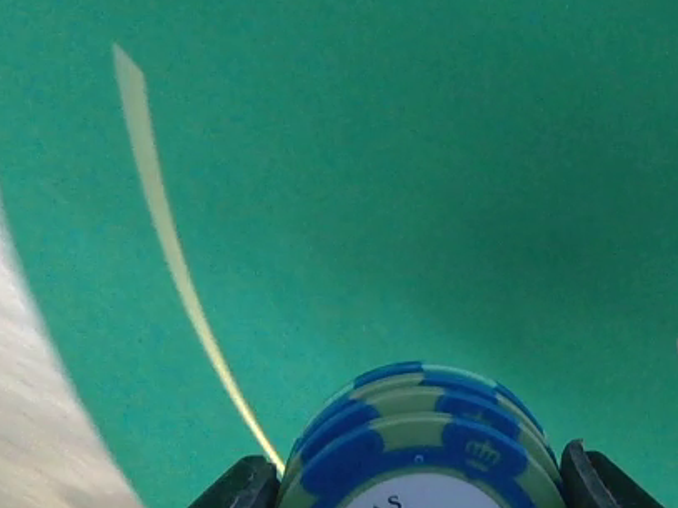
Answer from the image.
Question: What's the distance from my viewpoint to pixel (383, 347)? [inches]
Answer: Close to 6 in.

Question: What's the distance from my viewpoint to pixel (363, 430)? [inches]
Answer: Close to 3 in.

Question: What's the distance from my viewpoint to pixel (327, 265)? [inches]
Answer: Close to 6 in.

Question: What's the distance from my viewpoint to pixel (473, 312)? [inches]
Answer: Close to 6 in.

Question: What's the distance from my viewpoint to pixel (195, 32)? [inches]
Answer: Close to 6 in.

Question: What's the distance from my viewpoint to pixel (79, 44)? [inches]
Answer: Close to 6 in.

Question: Say the depth of pixel (262, 217). [inches]
Answer: Roughly 6 in.

